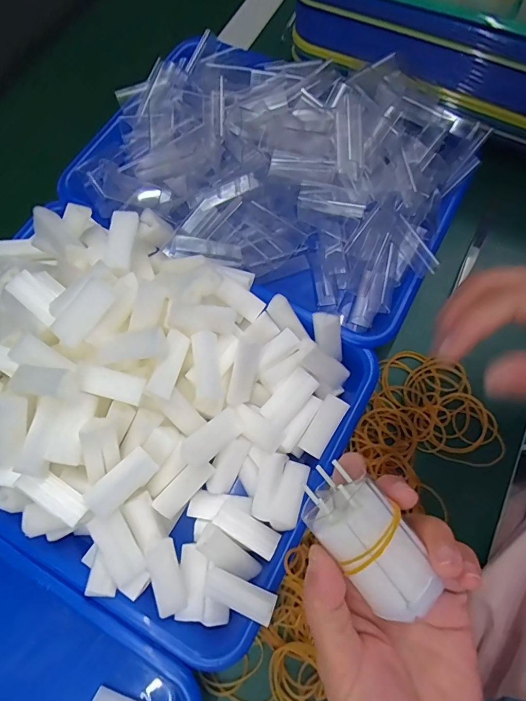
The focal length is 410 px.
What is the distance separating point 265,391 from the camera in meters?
0.308

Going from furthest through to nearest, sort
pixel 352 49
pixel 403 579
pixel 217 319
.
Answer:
pixel 352 49
pixel 217 319
pixel 403 579

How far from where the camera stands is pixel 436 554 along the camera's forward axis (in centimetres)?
18.9

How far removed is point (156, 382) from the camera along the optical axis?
26.2cm

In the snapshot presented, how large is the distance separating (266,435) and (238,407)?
0.028 m

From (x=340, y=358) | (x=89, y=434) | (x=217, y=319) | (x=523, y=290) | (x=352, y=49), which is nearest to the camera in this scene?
(x=523, y=290)

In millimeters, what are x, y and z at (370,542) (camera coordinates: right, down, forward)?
(48, 85, 183)

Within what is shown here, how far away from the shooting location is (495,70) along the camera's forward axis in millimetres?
339

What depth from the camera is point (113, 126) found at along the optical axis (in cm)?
38.4

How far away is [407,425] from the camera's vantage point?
0.319 meters

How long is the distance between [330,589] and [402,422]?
0.162 m

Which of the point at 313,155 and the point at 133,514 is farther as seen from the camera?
the point at 313,155

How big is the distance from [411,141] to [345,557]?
0.317 m

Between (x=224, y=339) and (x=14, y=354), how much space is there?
0.139 meters

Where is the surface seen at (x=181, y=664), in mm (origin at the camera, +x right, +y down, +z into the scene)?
(-50, 195, 256)

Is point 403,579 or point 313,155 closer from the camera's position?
point 403,579

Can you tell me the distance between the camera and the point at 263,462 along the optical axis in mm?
302

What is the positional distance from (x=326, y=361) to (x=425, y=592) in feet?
0.499

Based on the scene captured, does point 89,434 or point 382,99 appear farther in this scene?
point 382,99

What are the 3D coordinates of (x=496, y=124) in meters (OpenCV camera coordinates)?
(0.212, -0.205, 0.375)

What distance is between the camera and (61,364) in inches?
10.64

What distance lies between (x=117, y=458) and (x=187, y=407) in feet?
0.185

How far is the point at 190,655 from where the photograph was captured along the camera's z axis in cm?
25.6
